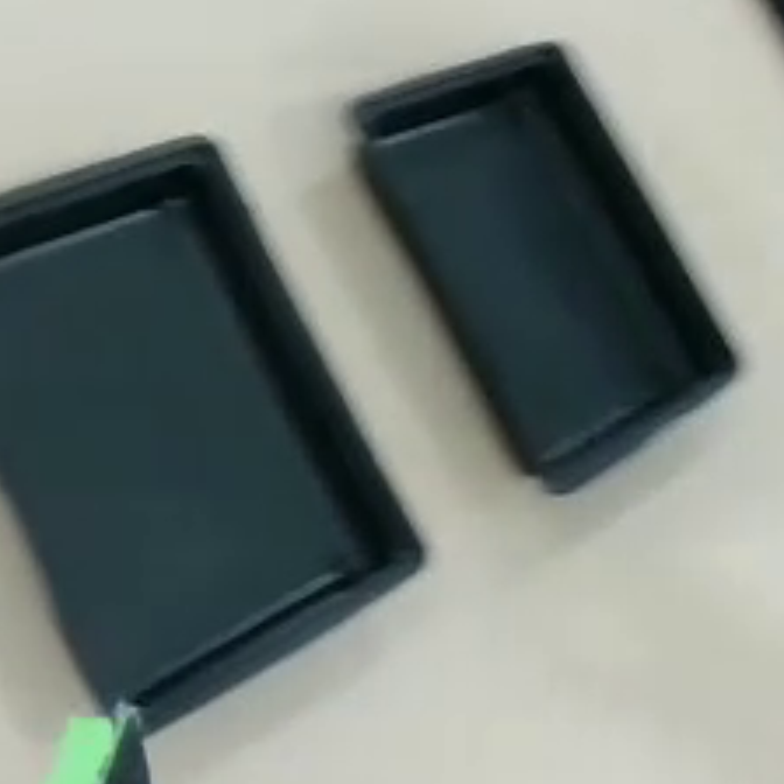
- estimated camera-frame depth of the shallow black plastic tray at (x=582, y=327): 23.3 inches
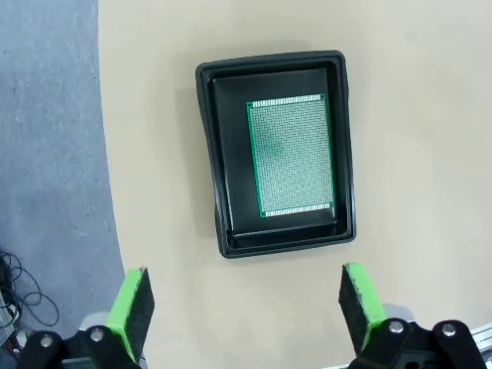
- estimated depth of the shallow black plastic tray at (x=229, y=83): 13.5 inches
